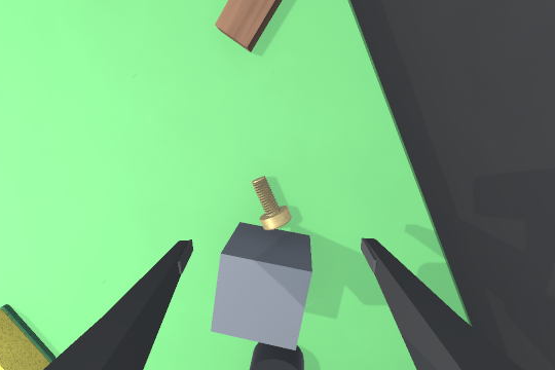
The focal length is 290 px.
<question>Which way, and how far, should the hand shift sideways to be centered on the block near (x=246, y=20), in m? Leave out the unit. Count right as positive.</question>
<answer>-0.020</answer>
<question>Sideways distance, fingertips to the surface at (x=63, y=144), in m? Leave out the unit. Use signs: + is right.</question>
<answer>-0.174</answer>
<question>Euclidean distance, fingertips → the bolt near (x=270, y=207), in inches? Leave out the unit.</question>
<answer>2.7</answer>
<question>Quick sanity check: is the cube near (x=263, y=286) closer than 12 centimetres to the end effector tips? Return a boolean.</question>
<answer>True</answer>
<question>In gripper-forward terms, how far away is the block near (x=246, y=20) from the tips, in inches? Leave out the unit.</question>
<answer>3.4</answer>
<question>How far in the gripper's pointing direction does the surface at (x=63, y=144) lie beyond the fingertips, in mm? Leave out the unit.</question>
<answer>106</answer>
